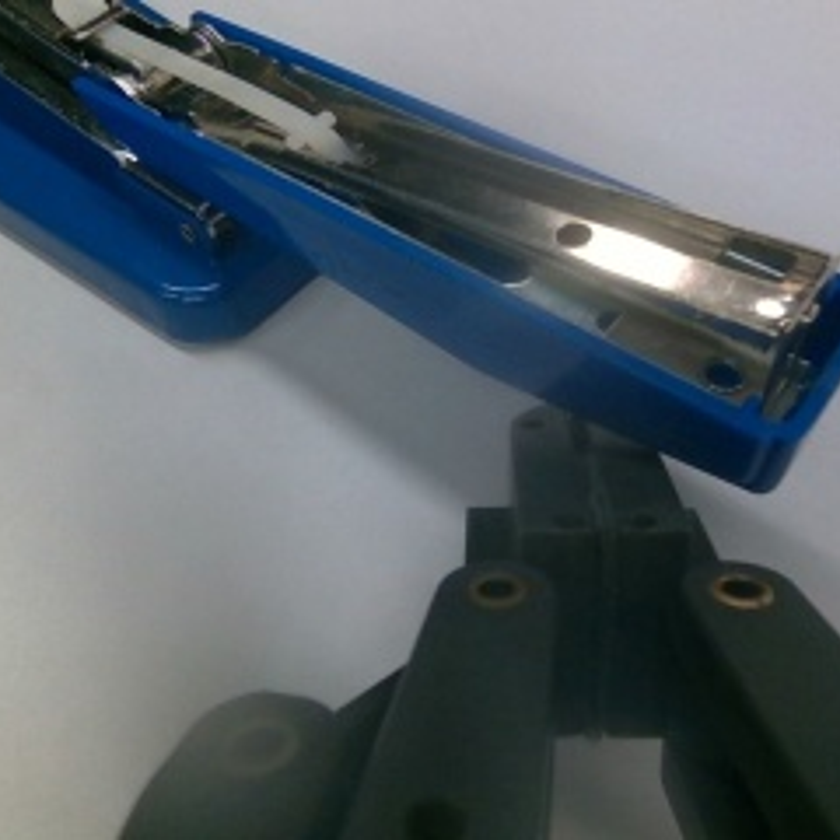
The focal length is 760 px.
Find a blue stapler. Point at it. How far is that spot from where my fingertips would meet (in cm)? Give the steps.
Where the fingertips would meet: at (563, 463), depth ≈ 11.2 cm
Blue stapler: at (211, 169), depth ≈ 10.6 cm
Forward = object depth - fingertip depth = 10.6 - 11.2 = -0.6 cm
Right of the fingertips ≈ -5.0 cm
Down from the fingertips ≈ -4.1 cm
Straight-line distance = sqrt(forward^2 + right^2 + down^2) = sqrt((-0.6)^2 + (-5.0)^2 + (-4.1)^2) = 6.5 cm
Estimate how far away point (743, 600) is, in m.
0.07
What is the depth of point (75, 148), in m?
0.13
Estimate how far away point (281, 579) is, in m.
0.11
